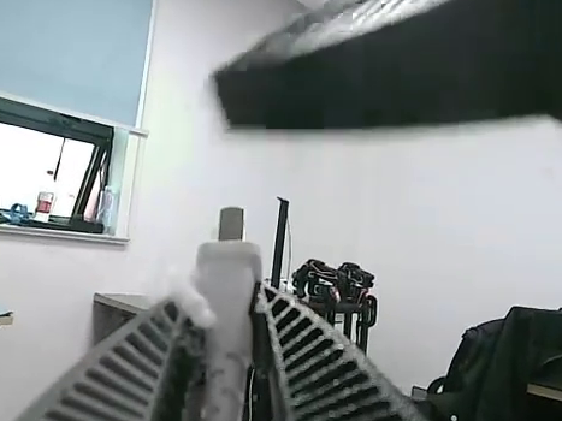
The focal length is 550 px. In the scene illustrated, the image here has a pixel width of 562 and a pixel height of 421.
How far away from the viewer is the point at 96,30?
1800 mm

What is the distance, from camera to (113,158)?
1.906m

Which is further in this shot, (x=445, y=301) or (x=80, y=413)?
(x=445, y=301)

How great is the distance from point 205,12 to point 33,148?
90.0 centimetres

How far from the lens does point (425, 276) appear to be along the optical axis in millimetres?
2149

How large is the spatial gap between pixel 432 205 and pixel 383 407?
85.70 inches

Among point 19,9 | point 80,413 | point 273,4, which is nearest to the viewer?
point 80,413

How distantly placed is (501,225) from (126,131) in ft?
4.397

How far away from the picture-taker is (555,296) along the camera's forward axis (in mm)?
1767

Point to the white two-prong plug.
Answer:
[225,272]

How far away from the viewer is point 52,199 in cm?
176.4

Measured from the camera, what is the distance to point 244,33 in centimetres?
232.9

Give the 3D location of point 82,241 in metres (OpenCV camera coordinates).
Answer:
(-0.676, 0.106, 1.828)

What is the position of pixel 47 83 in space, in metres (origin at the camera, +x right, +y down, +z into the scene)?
(-0.743, -0.404, 1.676)

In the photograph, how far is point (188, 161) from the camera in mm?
2123

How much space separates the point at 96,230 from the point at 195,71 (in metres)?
0.741

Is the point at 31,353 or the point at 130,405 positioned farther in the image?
the point at 31,353

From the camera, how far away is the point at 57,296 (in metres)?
1.770
